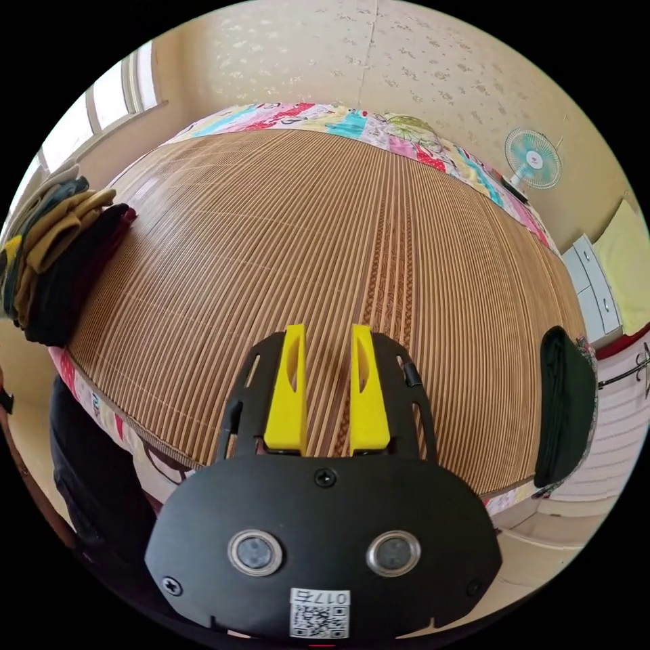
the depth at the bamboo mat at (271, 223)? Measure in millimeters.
253
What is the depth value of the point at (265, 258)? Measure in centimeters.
23.2
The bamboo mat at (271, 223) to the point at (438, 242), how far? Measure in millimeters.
287
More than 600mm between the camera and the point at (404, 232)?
no
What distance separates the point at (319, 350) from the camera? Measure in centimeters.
19.6
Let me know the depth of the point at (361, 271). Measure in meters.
0.241
